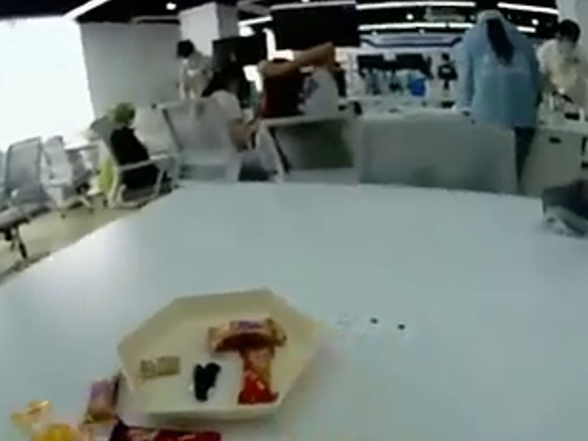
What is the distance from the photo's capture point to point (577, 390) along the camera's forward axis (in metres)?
0.294

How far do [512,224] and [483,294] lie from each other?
0.297 metres

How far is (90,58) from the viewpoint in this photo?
5043mm

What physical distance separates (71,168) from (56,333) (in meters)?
4.141

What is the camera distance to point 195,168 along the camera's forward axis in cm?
224.3

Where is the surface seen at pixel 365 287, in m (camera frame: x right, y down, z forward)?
(0.096, 0.088, 0.528)

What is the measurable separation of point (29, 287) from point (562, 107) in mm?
3224

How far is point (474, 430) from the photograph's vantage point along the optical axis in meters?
0.280

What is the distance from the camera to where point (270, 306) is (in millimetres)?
459

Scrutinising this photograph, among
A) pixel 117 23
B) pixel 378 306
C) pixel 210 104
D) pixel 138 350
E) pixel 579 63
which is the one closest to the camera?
pixel 138 350

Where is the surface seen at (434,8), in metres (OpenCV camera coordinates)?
(2.316, -3.521, 5.713)

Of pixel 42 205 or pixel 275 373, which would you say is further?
pixel 42 205

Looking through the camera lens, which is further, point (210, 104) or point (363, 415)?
point (210, 104)

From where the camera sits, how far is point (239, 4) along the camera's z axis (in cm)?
608.1

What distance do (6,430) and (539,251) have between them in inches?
30.56

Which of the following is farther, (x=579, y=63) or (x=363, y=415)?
(x=579, y=63)

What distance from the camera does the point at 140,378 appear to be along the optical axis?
0.364 meters

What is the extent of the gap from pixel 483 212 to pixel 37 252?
340.8 centimetres

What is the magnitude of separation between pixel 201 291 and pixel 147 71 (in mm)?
6394

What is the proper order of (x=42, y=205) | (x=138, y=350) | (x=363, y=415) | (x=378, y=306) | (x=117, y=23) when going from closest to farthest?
(x=363, y=415) → (x=138, y=350) → (x=378, y=306) → (x=42, y=205) → (x=117, y=23)

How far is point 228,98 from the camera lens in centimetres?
213.9

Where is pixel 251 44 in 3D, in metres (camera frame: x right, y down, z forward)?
(-0.393, -1.719, 3.658)

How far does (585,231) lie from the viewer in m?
0.633
